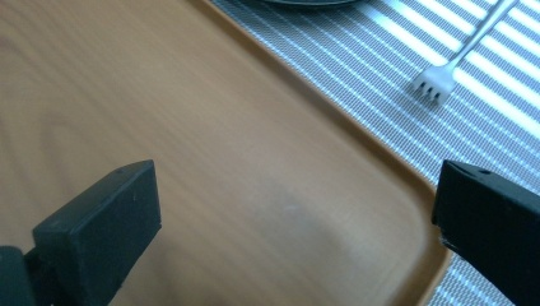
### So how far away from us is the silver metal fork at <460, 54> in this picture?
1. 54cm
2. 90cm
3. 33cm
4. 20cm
4.

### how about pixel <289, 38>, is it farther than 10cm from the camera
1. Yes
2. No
1.

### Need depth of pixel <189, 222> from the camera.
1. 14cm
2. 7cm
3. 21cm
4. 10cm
1.

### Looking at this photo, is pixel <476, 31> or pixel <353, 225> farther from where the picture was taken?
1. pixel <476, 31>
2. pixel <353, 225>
1.

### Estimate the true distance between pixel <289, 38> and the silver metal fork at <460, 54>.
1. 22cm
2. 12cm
2.

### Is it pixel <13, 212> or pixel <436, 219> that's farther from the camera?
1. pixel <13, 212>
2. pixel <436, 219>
1.

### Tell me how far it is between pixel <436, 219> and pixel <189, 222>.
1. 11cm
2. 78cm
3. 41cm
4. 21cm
1.

